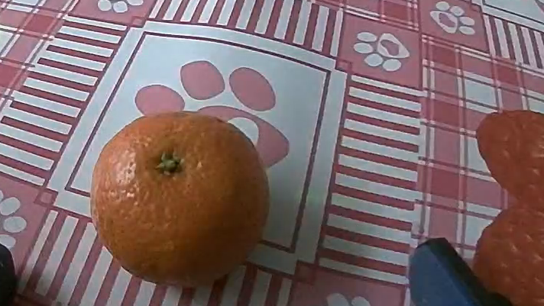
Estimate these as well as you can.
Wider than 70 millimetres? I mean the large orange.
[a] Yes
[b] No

[b]

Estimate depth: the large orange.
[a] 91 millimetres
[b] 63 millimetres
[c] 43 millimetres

[a]

